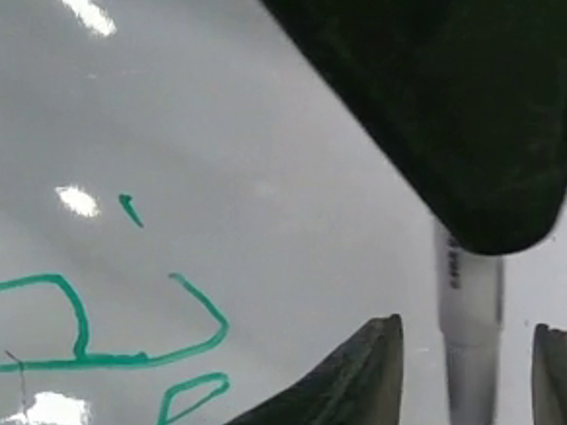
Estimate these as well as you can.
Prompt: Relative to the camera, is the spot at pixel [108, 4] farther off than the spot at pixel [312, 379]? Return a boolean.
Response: True

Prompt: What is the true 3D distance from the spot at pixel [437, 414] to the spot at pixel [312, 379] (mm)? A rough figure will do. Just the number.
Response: 185

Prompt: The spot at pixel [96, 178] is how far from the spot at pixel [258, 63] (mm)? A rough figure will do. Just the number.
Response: 57

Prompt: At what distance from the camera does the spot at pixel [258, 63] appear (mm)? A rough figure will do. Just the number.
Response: 255

